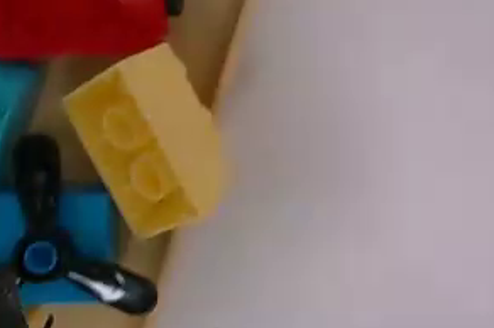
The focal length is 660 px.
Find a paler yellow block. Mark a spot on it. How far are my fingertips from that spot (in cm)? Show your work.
Where the fingertips would meet: pixel (344, 313), depth: about 9.5 cm
Paler yellow block: pixel (149, 144), depth: about 18.7 cm
Forward = object depth - fingertip depth = 18.7 - 9.5 = 9.2 cm
Right of the fingertips: about -5.5 cm
Down from the fingertips: about -1.5 cm
Straight-line distance = sqrt(forward^2 + right^2 + down^2) = sqrt(9.2^2 + (-5.5)^2 + (-1.5)^2) = 10.8 cm
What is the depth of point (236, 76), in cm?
21.7
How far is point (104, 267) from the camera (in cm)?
18.5
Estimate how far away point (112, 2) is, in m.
0.185
